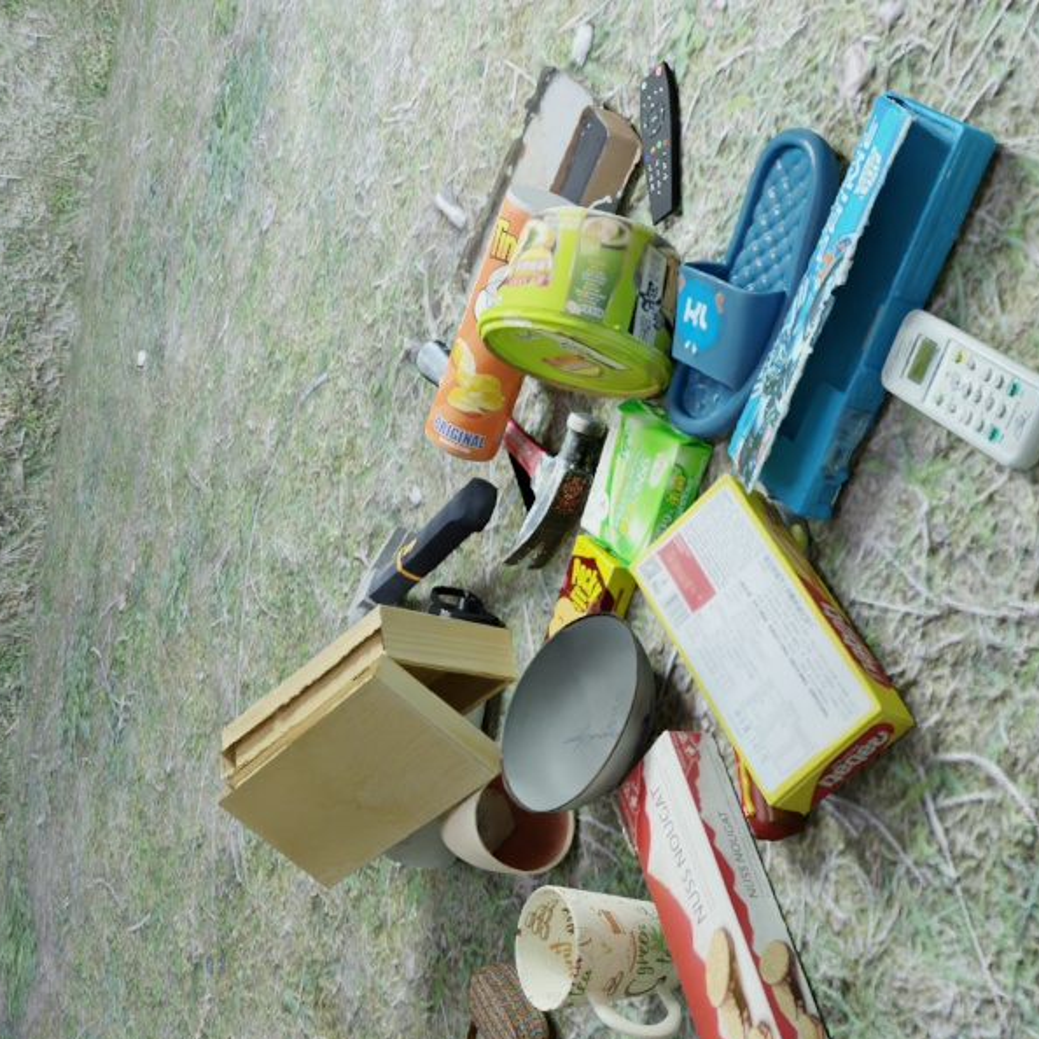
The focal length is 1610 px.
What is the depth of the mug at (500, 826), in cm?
125.1
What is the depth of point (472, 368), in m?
1.23
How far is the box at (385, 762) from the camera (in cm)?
126.3
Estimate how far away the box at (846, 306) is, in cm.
96.5
